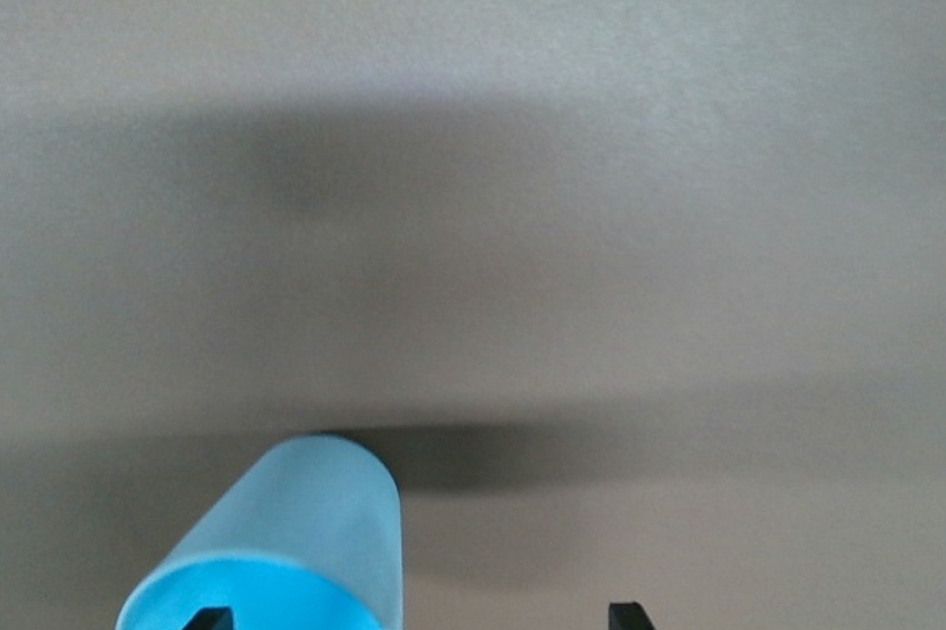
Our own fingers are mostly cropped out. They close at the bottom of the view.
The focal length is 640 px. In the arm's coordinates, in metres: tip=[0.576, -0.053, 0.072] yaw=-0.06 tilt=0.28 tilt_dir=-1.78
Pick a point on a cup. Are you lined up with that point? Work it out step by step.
Cup: at (295, 550)
Going straight down, the gripper lands at: (443, 465)
Gap right in the image ≈ -0.032 m
Gap up in the image ≈ 0.018 m (measured parallel to the ground, though from here the point appears below the landing spot)
Image right, in the arm's axes = (cos(yaw), sin(yaw)) = (cos(-0.06), sin(-0.06)) = (0.998, -0.060)
Image up, in the arm's axes = (-sin(yaw), cos(yaw)) = (0.060, 0.998)
Move = gap right × image right + gap up × image up = -0.032 × (0.998, -0.060) + 0.018 × (0.060, 0.998) = (-0.031, 0.020) m
Goal = tip + move = (0.576, -0.053) + (-0.031, 0.020) = (0.545, -0.033) m
Distance to move = √((-0.031)² + 0.020²) = 0.037 m
Lined up (within 0.02 m)? 0.037 ≥ 0.02, so no
